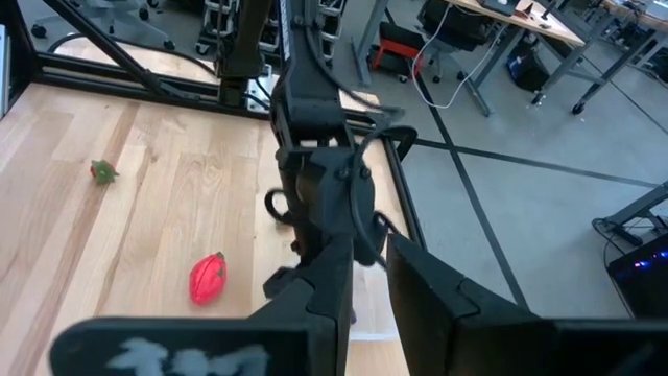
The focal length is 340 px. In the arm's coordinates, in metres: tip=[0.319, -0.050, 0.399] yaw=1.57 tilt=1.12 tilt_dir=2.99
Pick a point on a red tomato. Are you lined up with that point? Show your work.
Red tomato: pixel (207, 275)
Spot straight below the gripper: below the image
Error right in the image ≈ -0.085 m
Error up in the image ≈ 0.166 m
Image right, in the arm's axes = (cos(yaw), sin(yaw)) = (cos(1.57), sin(1.57)) = (0.001, 1.000)
Image up, in the arm's axes = (-sin(yaw), cos(yaw)) = (-1.000, 0.001)
Move = error right · image right + error up · image up = -0.085 · (0.001, 1.000) + 0.166 · (-1.000, 0.001) = (-0.166, -0.085) m
New position = tip + move = (0.319, -0.050) + (-0.166, -0.085) = (0.153, -0.135) m
Distance to move = √((-0.166)² + (-0.085)²) = 0.186 m
Lined up (within 0.02 m)? 0.186 ≥ 0.02, so no
